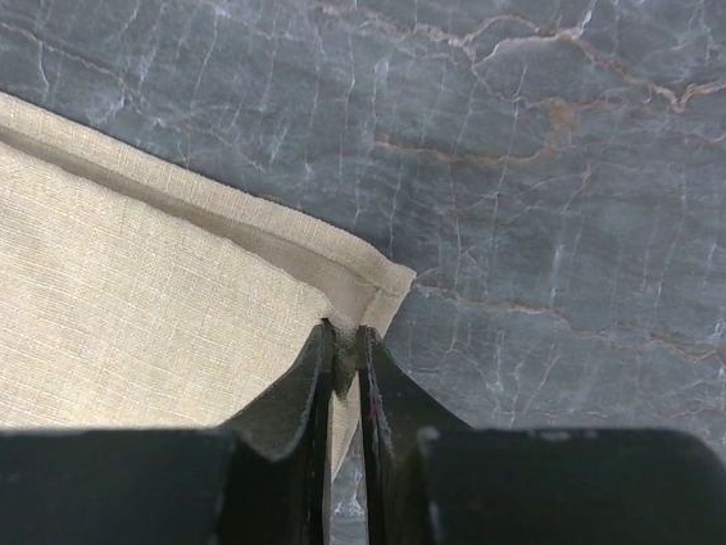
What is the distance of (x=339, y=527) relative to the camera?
7.63 inches

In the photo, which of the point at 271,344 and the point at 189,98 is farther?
the point at 271,344

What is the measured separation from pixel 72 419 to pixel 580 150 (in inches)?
8.17

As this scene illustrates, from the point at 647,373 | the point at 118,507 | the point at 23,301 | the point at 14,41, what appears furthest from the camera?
the point at 647,373

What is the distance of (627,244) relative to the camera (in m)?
0.189

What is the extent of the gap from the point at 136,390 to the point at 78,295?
0.130ft

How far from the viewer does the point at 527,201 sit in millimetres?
181

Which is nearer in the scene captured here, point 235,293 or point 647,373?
point 235,293

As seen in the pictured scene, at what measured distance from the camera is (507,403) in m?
0.194

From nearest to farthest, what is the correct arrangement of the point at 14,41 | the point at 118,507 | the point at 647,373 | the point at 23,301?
the point at 118,507 → the point at 14,41 → the point at 23,301 → the point at 647,373

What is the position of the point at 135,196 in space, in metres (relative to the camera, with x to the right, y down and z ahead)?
(-0.075, -0.025, 0.163)

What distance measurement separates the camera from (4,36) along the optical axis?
14.8 centimetres

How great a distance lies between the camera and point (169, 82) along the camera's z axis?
15.7 cm

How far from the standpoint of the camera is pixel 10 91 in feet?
0.497

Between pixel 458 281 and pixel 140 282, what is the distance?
0.113 m

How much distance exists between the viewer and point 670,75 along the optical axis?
180 mm

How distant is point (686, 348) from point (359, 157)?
0.151 m

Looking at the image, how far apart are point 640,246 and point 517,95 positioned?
2.94 inches

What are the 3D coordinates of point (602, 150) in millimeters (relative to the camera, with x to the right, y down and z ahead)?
(86, -44, 181)

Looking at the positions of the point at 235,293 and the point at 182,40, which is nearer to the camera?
the point at 182,40

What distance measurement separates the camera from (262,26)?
15.8 centimetres

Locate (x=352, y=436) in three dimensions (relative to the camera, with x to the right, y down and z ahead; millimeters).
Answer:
(-4, 61, 186)

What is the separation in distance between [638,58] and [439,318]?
116 millimetres
